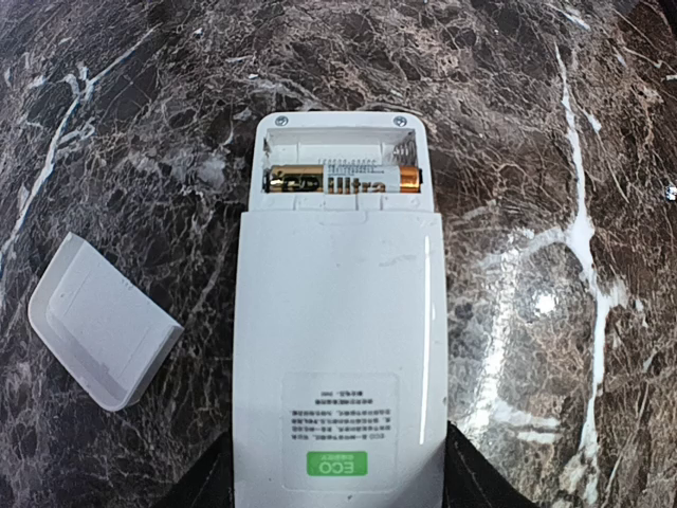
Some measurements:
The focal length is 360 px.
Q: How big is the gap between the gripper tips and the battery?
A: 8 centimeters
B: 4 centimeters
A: A
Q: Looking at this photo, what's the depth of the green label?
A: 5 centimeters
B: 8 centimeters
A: B
